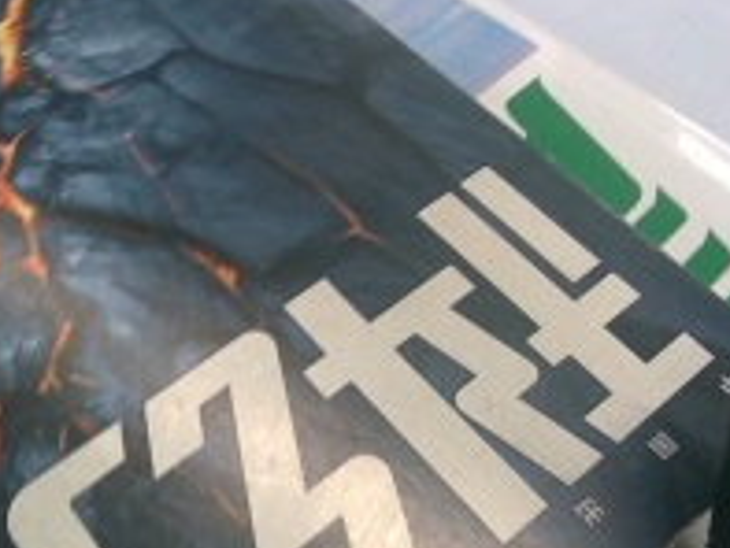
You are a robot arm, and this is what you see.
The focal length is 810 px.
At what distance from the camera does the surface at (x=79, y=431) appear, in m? About 0.086 m.
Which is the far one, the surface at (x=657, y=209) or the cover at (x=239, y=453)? The surface at (x=657, y=209).
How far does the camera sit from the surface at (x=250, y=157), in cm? About 11.1 cm.
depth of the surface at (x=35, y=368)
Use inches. About 3.5 in.
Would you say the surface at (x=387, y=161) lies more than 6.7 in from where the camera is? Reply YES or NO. NO.
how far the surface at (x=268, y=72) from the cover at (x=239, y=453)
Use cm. About 6.3 cm.
